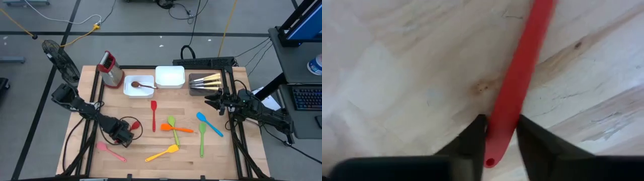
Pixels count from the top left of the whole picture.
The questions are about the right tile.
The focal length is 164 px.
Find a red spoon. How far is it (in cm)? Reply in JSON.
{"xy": [516, 86], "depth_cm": 7.3}
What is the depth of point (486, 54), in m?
0.078
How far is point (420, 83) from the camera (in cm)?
8.7
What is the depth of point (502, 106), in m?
0.078
